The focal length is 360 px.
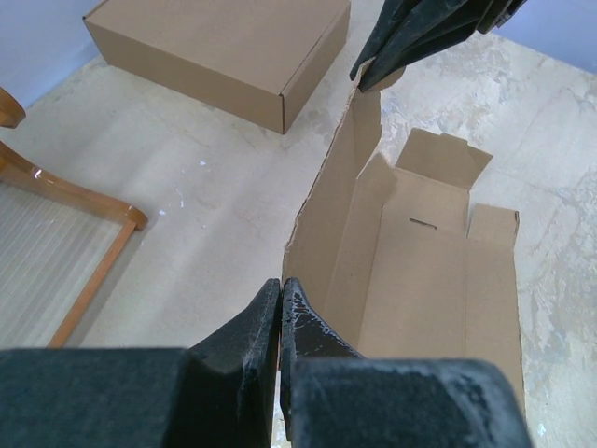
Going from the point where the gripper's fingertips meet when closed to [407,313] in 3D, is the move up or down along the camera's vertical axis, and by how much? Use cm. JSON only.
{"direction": "down", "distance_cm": 5.2}

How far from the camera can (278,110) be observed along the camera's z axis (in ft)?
1.280

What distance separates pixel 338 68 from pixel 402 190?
0.201 m

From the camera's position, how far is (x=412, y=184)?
0.392 meters

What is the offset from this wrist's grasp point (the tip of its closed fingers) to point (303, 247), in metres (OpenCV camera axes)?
(0.008, -0.015, 0.021)

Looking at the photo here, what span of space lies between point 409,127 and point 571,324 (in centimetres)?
26.6

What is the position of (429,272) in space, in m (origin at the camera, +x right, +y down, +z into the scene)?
(0.121, 0.043, 0.346)

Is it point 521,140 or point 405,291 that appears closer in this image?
point 405,291

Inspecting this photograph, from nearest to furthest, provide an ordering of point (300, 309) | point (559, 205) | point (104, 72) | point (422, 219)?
point (300, 309) → point (422, 219) → point (559, 205) → point (104, 72)

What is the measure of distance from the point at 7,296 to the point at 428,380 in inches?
16.39

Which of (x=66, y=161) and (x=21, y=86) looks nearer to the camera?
(x=66, y=161)

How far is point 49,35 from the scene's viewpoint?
430mm

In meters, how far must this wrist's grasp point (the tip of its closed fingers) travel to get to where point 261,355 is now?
0.073

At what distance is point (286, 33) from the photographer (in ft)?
1.357

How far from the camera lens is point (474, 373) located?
0.032 metres

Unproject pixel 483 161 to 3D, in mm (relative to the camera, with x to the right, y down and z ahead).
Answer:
(181, -66, 361)

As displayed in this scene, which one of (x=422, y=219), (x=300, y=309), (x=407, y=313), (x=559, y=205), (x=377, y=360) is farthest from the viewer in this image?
(x=559, y=205)

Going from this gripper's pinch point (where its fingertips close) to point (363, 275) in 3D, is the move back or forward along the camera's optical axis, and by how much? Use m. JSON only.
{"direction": "forward", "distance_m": 0.183}

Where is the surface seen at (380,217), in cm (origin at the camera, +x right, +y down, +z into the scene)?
(7.8, -0.9, 37.0)

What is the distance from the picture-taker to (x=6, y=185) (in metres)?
0.376

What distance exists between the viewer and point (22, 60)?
420 mm

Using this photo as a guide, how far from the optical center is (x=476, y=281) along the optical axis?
0.347m

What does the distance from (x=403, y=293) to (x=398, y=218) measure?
79 millimetres

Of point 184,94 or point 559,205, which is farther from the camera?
point 184,94

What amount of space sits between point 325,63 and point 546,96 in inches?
11.53

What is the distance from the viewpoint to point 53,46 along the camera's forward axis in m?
0.440

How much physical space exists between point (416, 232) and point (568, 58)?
391mm
